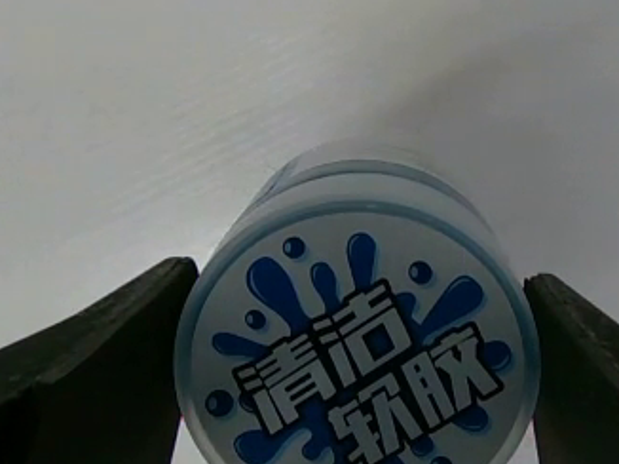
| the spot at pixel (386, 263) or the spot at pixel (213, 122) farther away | The spot at pixel (213, 122). |
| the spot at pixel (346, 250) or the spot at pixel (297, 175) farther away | The spot at pixel (297, 175). |
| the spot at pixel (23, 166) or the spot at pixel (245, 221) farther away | The spot at pixel (23, 166). |
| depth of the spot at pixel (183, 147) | 30cm. |
